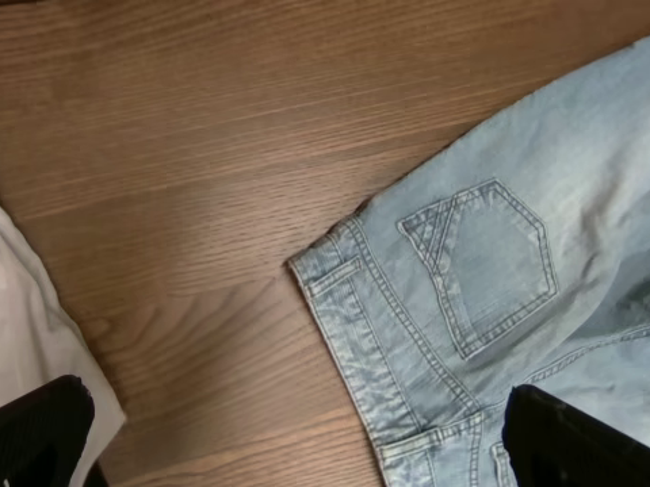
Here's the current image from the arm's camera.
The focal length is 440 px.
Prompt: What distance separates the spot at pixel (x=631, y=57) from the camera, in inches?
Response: 18.0 in or so.

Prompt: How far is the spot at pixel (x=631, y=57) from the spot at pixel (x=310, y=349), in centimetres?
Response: approx 43.0 cm

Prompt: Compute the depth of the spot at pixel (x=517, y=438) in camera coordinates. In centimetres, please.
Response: Depth: 9.3 cm.

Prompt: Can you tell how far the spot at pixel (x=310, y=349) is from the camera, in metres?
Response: It's roughly 0.363 m from the lens.

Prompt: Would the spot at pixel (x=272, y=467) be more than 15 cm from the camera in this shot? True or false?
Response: true

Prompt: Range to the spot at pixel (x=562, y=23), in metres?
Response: Roughly 0.440 m from the viewpoint.

